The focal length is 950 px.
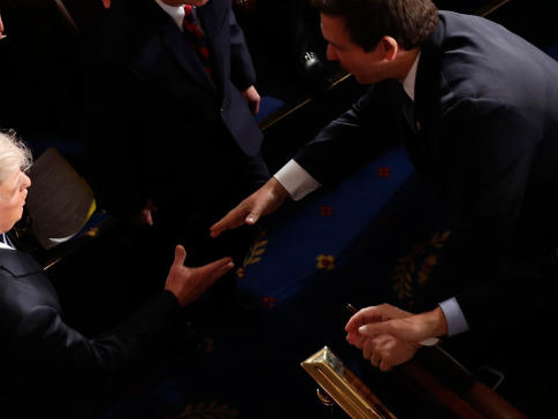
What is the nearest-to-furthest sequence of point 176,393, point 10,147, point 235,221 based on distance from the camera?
point 10,147 → point 235,221 → point 176,393

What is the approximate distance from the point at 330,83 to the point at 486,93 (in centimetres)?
173

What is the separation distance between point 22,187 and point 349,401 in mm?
974

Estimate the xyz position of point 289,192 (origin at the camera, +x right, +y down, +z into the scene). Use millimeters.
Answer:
(32, -50, 2908)

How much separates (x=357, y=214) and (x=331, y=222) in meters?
0.11

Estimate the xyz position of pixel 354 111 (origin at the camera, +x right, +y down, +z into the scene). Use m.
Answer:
(0.23, -0.29, 2.88)

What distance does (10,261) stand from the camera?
2.31 metres

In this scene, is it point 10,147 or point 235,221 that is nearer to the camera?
point 10,147

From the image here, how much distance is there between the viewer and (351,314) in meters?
2.19

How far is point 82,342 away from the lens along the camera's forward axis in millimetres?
2376

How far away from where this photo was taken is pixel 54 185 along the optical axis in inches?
136

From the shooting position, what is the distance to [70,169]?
138 inches

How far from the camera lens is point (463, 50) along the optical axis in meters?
2.39

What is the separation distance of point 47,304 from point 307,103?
186 centimetres

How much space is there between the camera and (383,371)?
205 cm

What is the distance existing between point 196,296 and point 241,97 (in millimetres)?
839

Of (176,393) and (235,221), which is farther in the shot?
(176,393)

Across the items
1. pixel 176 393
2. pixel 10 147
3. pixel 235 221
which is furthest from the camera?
pixel 176 393

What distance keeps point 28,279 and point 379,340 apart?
0.89m

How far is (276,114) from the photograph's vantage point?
388 cm

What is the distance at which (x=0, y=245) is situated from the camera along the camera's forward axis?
7.67 feet

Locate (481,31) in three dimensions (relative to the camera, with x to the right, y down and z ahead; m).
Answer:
(0.52, -0.45, 2.46)
